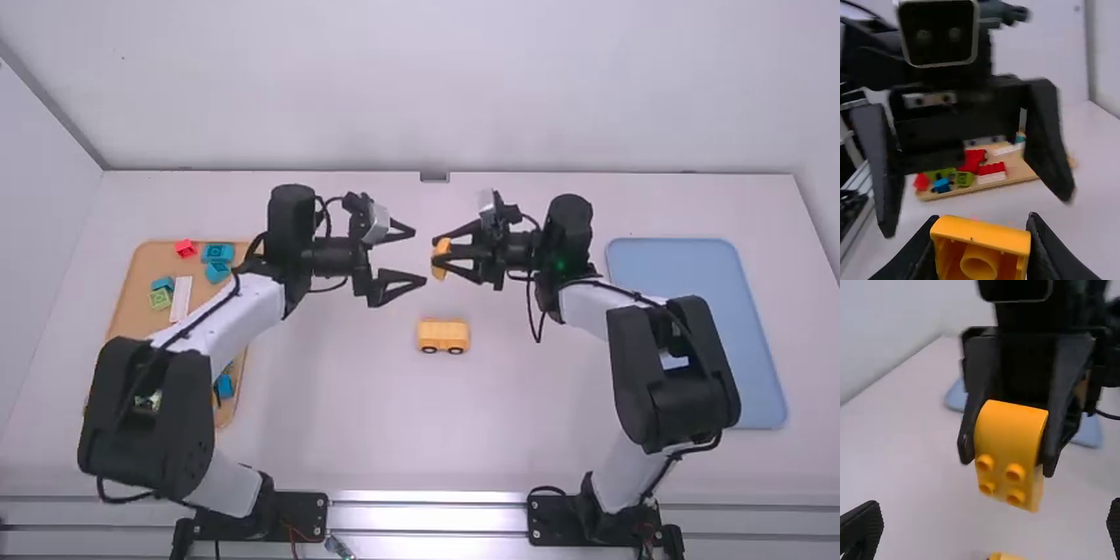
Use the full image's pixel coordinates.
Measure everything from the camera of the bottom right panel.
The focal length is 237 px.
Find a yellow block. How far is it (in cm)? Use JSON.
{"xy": [1007, 442], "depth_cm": 10.3}
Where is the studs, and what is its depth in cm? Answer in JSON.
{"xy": [1015, 473], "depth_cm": 10.3}
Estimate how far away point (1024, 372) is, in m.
0.157
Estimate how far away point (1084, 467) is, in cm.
47.4
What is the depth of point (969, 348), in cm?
14.1
